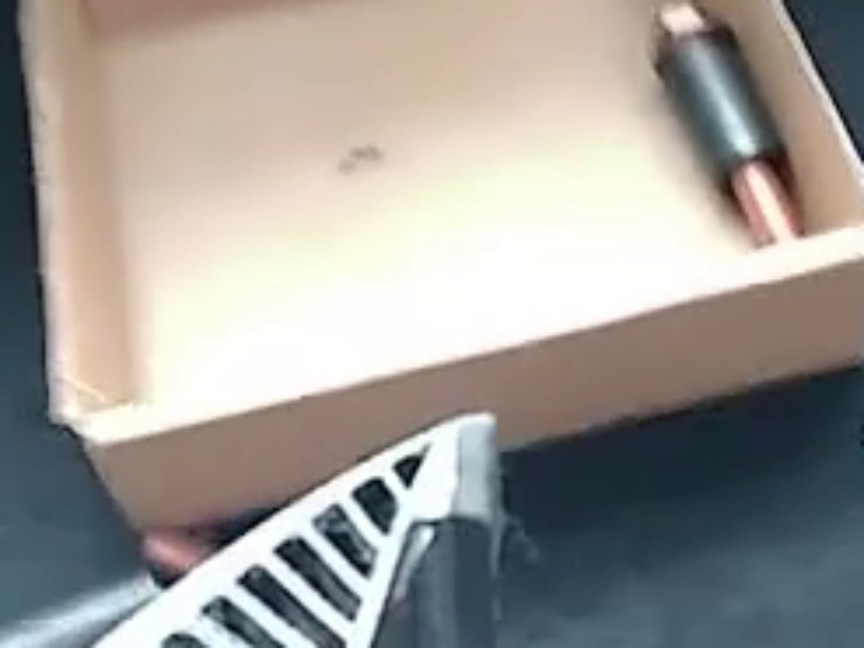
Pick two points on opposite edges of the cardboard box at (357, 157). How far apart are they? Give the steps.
True size ≈ 16.2 cm
Edges: (39, 211), (819, 80)
Apparent size = √((819 - 39)² + (211 - 80)²) = 791 px
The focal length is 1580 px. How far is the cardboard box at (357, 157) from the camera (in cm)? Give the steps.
Distance from the camera = focal length · true size / apparent size = 1580 · 16.2 / 791 = 32.4 cm
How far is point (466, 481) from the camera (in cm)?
12.1
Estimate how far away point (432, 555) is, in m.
0.116
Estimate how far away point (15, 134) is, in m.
0.359
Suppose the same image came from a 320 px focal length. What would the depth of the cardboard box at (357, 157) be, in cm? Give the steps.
Distance from the camera = focal length · true size / apparent size = 320 · 16.2 / 791 = 6.6 cm
